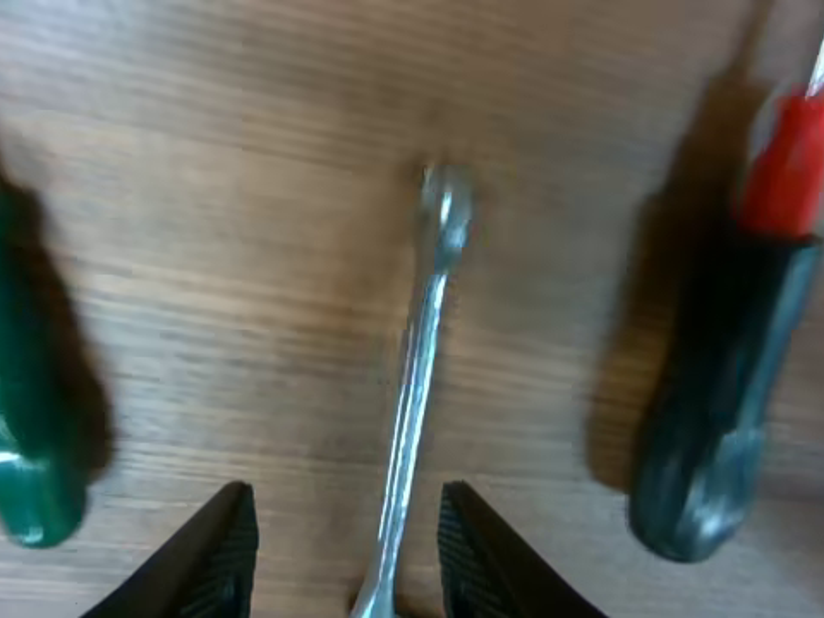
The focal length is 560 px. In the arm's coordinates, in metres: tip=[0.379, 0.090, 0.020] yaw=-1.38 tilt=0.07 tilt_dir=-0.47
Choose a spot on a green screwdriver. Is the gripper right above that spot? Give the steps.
Green screwdriver: pixel (0, 387)
Where the gripper would land: (343, 409)
Error right in the image ≈ -0.062 m
Error up in the image ≈ 0.015 m
Image right, in the arm's axes = (cos(yaw), sin(yaw)) = (cos(-1.38), sin(-1.38)) = (0.190, -0.982)
Image up, in the arm's axes = (-sin(yaw), cos(yaw)) = (0.982, 0.190)
Move = error right × image right + error up × image up = -0.062 × (0.190, -0.982) + 0.015 × (0.982, 0.190) = (0.003, 0.064) m
Target = tip + move = (0.379, 0.090) + (0.003, 0.064) = (0.382, 0.154) m
Length of the move = √(0.003² + 0.064²) = 0.064 m
Lined up (within 0.02 m)? 0.064 ≥ 0.02, so no
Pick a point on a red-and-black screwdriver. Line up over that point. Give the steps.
Red-and-black screwdriver: pixel (730, 387)
Where the gripper would land: (343, 409)
Error right in the image ≈ 0.073 m
Error up in the image ≈ 0.014 m
Image right, in the arm's axes = (cos(yaw), sin(yaw)) = (cos(-1.38), sin(-1.38)) = (0.190, -0.982)
Image up, in the arm's axes = (-sin(yaw), cos(yaw)) = (0.982, 0.190)
Move = error right × image right + error up × image up = 0.073 × (0.190, -0.982) + 0.014 × (0.982, 0.190) = (0.028, -0.069) m
Target = tip + move = (0.379, 0.090) + (0.028, -0.069) = (0.407, 0.021) m
Length of the move = √(0.028² + (-0.069)²) = 0.074 m
Lined up to begin with (within 0.02 m)? 0.074 ≥ 0.02, so no
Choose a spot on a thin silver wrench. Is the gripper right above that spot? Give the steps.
Thin silver wrench: pixel (416, 344)
Where the gripper would land: (343, 409)
Error right in the image ≈ 0.015 m
Error up in the image ≈ 0.016 m
Image right, in the arm's axes = (cos(yaw), sin(yaw)) = (cos(-1.38), sin(-1.38)) = (0.190, -0.982)
Image up, in the arm's axes = (-sin(yaw), cos(yaw)) = (0.982, 0.190)
Move = error right × image right + error up × image up = 0.015 × (0.190, -0.982) + 0.016 × (0.982, 0.190) = (0.019, -0.012) m
Target = tip + move = (0.379, 0.090) + (0.019, -0.012) = (0.398, 0.078) m
Length of the move = √(0.019² + (-0.012)²) = 0.022 m
Lined up (within 0.02 m)? 0.022 ≥ 0.02, so no
